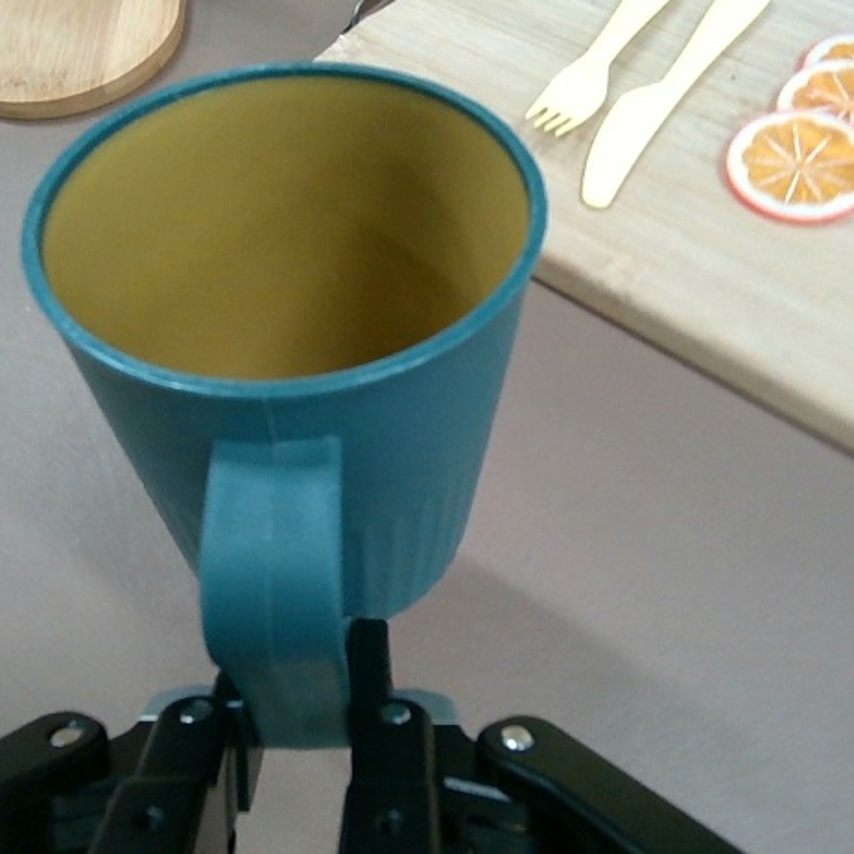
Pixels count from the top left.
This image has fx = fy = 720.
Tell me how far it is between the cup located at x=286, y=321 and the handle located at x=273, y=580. 100mm
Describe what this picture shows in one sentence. A black gripper holds a blue mug with a yellowish inside by its handle above a grey surface, near a wooden board with a pale yellow fork and knife and some citrus slices.
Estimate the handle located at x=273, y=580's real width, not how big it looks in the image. 18mm
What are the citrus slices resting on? A wooden board
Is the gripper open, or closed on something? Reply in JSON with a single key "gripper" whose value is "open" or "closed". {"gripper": "closed"}
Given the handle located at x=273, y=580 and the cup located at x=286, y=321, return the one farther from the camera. the cup
